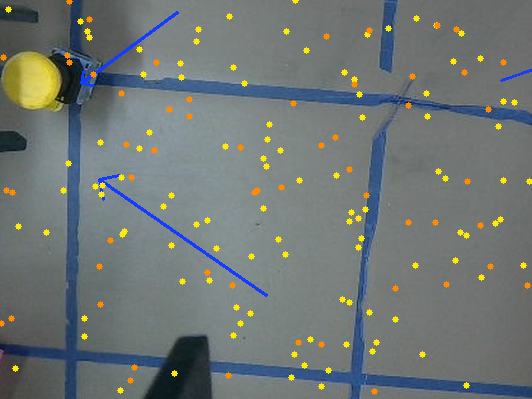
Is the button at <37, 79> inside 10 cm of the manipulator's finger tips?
no
